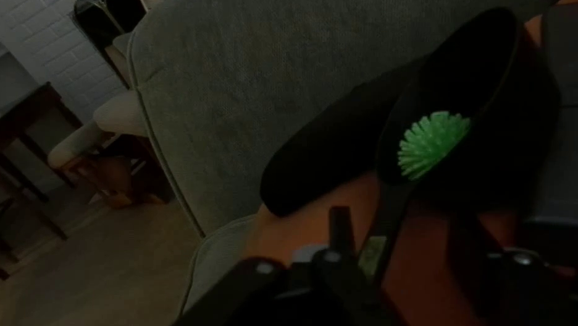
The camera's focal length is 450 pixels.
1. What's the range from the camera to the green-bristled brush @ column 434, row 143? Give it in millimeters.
197 millimeters
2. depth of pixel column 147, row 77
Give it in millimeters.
580 millimeters
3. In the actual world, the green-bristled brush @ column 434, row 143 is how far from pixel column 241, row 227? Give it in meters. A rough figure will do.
0.39 meters
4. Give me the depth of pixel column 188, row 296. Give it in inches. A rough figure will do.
20 inches
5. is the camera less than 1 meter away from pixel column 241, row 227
yes
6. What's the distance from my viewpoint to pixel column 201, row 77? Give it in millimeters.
544 millimeters
